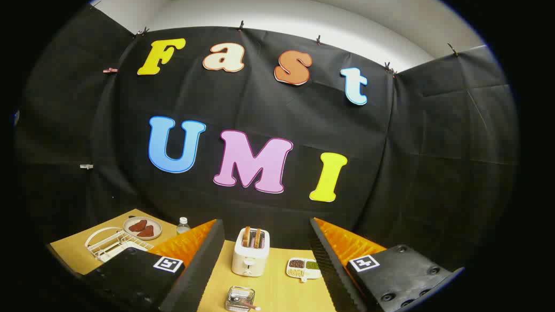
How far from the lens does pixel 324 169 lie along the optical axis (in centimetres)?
89.5

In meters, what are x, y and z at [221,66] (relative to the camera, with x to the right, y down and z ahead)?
(-0.290, -0.536, 0.772)

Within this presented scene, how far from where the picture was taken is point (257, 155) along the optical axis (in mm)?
835

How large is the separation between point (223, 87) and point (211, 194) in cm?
62.5

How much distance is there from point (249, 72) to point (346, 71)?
56.8 cm

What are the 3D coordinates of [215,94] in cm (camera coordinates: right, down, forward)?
(-30.8, -34.9, 78.1)

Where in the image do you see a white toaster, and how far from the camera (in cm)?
(251, 258), 48.9 cm

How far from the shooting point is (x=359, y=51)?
35.04 inches

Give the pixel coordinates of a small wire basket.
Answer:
[237,295]

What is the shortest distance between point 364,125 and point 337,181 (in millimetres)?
399

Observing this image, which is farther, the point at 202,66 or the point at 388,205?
the point at 388,205

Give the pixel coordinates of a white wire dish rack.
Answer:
[107, 245]

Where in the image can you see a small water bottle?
[183, 225]

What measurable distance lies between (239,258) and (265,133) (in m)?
0.636

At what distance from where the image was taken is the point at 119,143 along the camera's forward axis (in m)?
0.716

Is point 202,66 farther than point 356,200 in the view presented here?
No

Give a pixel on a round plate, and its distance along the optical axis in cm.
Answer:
[142,228], 58.3 cm

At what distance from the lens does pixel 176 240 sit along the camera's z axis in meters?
0.094

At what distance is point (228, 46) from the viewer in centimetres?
76.1

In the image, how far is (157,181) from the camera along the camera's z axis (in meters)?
0.778

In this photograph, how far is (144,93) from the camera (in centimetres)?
71.2

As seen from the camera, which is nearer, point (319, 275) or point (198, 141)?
point (319, 275)

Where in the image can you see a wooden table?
[280,298]
